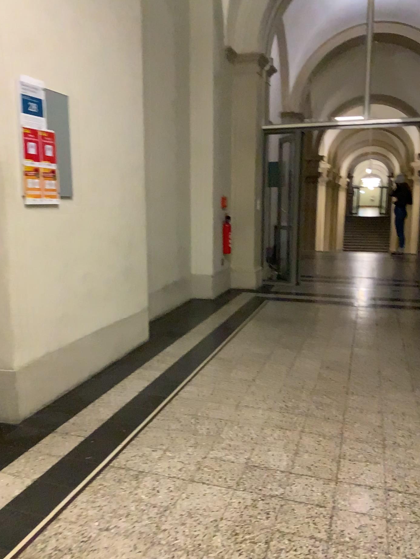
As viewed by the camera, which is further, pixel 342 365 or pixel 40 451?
pixel 342 365

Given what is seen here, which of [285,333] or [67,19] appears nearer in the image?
[67,19]

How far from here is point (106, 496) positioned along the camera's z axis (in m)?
1.97

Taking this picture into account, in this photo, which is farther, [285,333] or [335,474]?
[285,333]

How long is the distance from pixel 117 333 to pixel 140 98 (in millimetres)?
1877

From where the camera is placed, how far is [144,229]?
399 cm

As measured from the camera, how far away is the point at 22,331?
8.68ft

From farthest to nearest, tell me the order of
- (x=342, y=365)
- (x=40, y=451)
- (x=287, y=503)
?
(x=342, y=365) > (x=40, y=451) > (x=287, y=503)

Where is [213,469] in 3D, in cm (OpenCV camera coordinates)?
(1, 86, 218)

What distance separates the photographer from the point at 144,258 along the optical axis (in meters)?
4.03

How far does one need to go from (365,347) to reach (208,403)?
168 cm

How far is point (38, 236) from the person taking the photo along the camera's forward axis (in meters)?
2.70

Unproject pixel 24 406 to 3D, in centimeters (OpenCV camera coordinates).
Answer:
(-104, 71, 269)

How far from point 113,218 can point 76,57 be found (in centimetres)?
109

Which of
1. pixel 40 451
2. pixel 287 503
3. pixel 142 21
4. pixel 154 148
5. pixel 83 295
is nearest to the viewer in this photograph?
pixel 287 503

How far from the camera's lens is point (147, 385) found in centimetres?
317

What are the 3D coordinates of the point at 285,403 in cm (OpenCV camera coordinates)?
(45, 75, 288)

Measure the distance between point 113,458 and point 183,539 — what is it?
2.10 ft

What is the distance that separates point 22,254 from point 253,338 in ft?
7.30

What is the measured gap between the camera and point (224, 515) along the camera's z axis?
1865mm

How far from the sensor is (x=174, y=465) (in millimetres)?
2212

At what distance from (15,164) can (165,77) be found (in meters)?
2.88

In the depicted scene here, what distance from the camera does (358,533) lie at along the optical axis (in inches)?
69.9
